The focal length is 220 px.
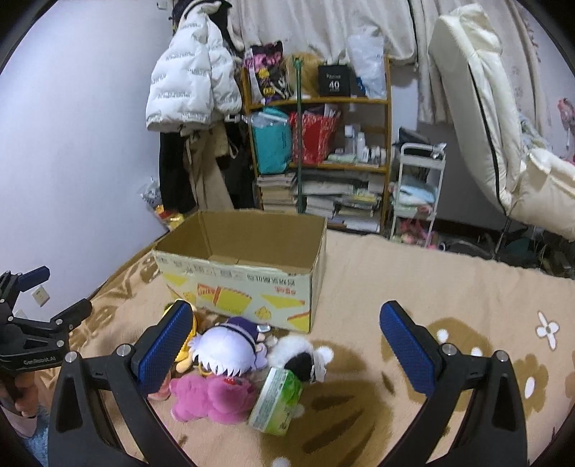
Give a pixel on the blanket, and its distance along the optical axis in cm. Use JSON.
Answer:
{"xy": [413, 272], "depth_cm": 37.5}

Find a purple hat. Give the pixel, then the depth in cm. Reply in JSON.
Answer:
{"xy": [230, 352], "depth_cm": 21.9}

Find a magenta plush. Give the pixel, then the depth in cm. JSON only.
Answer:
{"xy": [212, 395], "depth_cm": 19.0}

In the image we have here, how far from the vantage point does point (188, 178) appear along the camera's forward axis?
3.553ft

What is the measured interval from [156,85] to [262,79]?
49.5 cm

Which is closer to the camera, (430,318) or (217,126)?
(430,318)

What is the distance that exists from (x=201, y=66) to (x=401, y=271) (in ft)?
3.41

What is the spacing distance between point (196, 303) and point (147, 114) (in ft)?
2.67

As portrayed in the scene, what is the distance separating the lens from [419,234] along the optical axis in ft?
3.58

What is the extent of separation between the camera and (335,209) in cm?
116.3

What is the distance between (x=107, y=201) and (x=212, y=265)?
1.13 m

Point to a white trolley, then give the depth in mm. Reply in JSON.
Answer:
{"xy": [417, 187], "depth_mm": 865}

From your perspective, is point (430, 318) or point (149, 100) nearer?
point (430, 318)

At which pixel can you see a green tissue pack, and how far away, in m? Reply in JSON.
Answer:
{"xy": [276, 402], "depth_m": 0.177}

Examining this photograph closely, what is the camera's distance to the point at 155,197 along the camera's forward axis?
1.07 m

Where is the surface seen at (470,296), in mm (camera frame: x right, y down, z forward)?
(339, 107, 293)

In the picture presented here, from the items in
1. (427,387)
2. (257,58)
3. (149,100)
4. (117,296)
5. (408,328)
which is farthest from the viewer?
(257,58)

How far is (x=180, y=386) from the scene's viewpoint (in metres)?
0.20

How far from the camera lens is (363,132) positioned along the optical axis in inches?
38.87

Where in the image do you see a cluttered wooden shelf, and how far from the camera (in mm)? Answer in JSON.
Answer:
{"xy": [316, 143], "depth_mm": 974}

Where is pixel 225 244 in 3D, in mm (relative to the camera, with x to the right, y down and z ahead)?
(-124, 12, 436)

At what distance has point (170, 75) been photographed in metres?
0.64

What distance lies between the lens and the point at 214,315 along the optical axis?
335 millimetres
